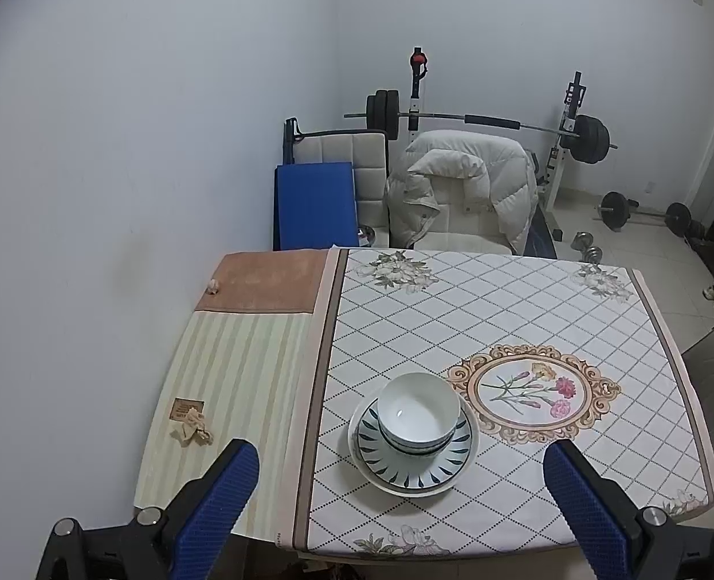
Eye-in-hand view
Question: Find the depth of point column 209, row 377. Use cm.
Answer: 63.9

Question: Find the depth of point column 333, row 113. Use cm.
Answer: 186.1

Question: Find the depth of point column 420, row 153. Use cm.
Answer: 118.4

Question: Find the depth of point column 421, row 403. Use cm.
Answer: 46.0

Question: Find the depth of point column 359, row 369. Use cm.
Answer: 62.3

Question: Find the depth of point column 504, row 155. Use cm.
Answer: 113.1

